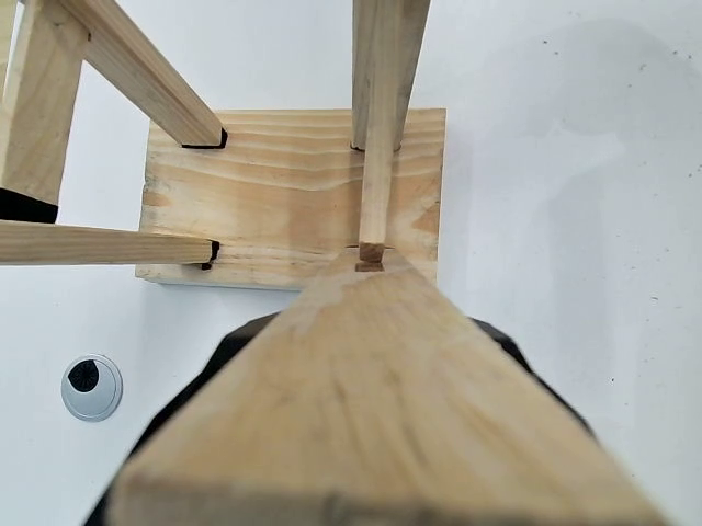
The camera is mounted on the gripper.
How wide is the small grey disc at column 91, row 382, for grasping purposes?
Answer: Close to 4.9 centimetres.
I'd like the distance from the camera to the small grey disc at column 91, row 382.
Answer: The depth is 25.7 centimetres.
